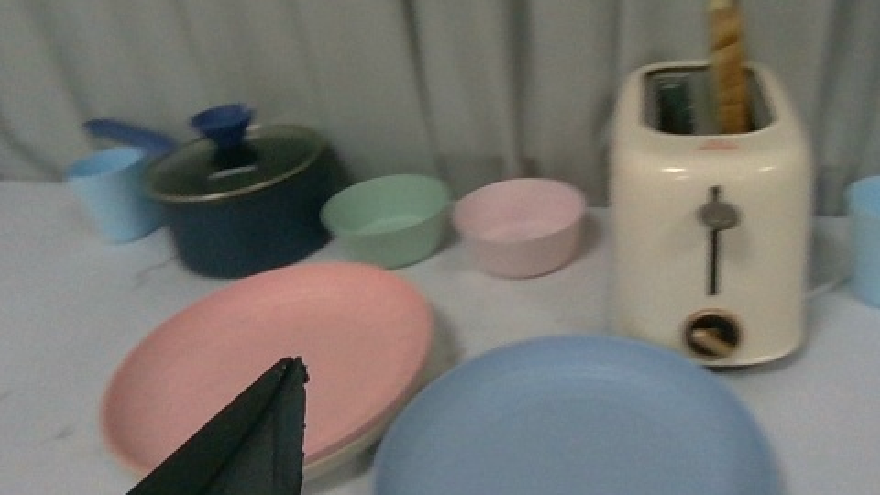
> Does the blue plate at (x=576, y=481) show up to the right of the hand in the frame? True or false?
true
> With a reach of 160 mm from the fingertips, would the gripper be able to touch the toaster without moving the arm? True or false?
false
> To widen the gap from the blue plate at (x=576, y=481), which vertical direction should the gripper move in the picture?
up
